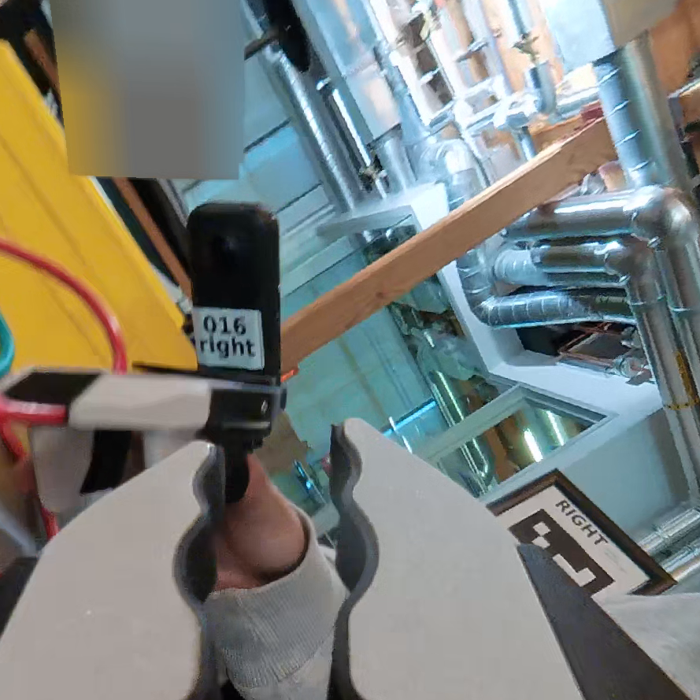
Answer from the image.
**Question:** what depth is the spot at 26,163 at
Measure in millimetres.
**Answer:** ~353 millimetres.

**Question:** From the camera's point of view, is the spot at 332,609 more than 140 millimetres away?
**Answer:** Yes.

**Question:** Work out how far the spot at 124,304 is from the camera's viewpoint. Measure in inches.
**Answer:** ~14.9 inches.

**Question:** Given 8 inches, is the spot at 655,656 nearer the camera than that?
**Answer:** No.

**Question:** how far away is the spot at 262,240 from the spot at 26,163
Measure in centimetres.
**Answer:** ~14.4 centimetres.

